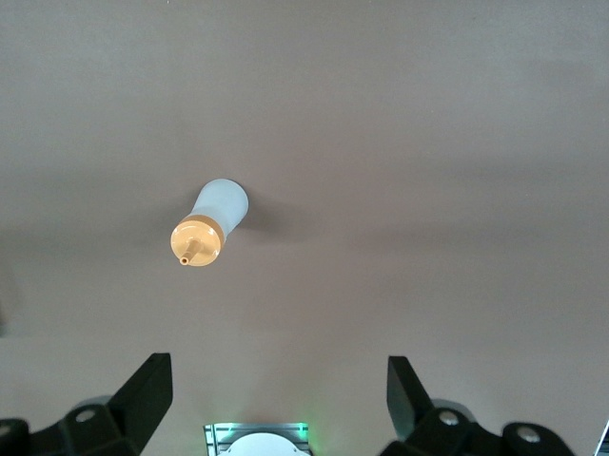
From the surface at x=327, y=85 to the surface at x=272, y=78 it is 7.2 cm.
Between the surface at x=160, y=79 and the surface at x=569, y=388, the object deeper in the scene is the surface at x=569, y=388.
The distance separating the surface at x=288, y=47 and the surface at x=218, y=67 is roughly 9.4 cm.
